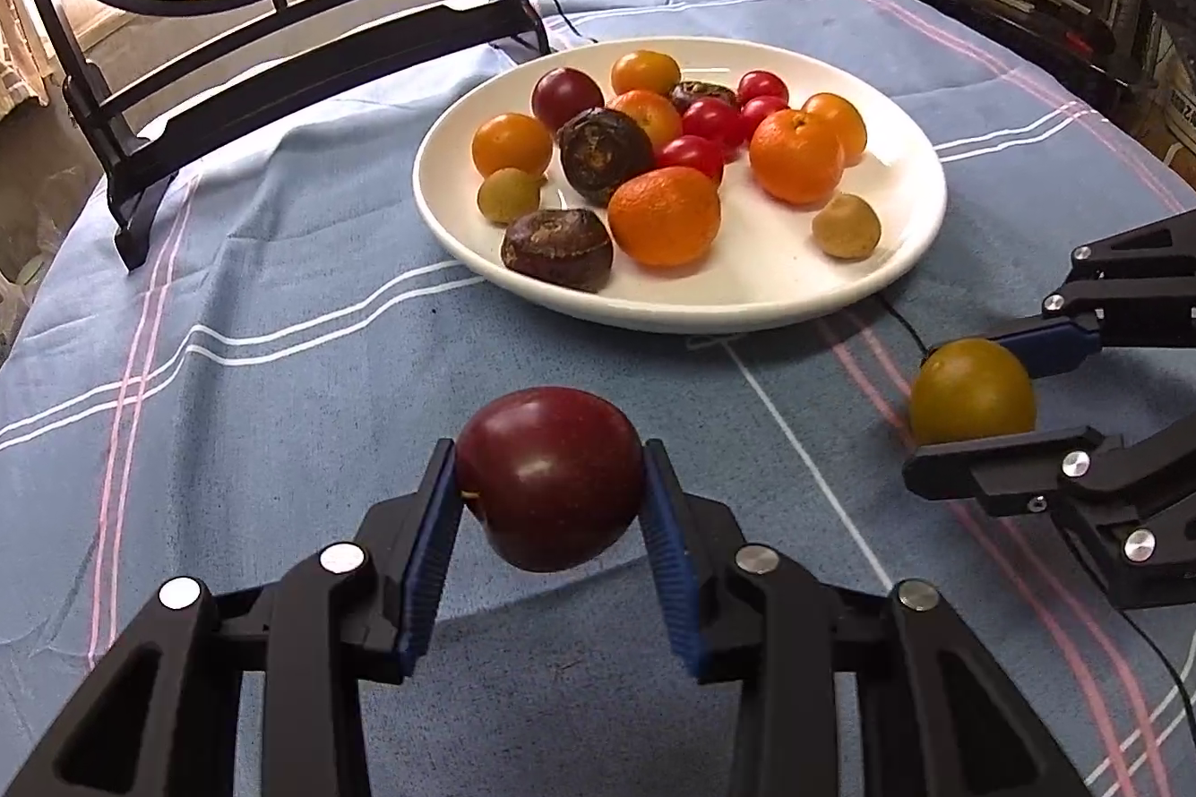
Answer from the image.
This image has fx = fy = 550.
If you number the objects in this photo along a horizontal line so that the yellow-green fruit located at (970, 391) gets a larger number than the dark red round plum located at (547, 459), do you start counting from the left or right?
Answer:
Left
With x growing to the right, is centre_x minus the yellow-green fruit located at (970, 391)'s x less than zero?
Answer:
Yes
